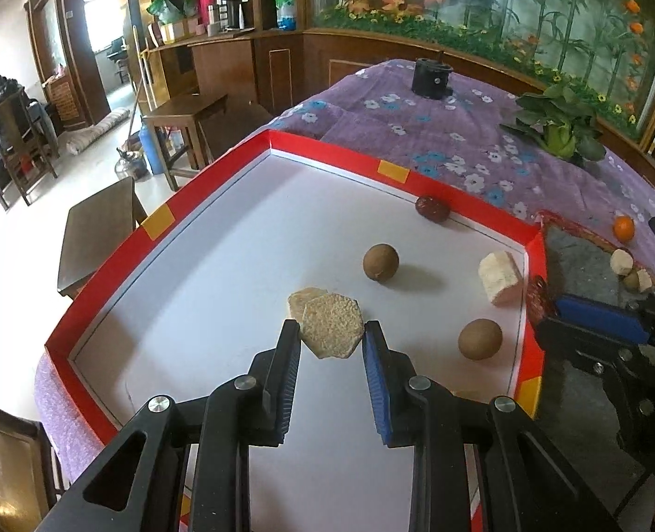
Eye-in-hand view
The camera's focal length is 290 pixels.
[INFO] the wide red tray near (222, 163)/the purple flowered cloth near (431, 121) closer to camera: the wide red tray
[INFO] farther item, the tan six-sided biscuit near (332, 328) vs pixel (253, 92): pixel (253, 92)
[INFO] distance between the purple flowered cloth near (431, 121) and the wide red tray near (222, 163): 28.2 cm
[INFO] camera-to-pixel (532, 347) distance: 13.5 cm
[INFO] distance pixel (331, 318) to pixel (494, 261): 12.1 cm
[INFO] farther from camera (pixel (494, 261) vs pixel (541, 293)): pixel (494, 261)
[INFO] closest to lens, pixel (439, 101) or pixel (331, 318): pixel (331, 318)
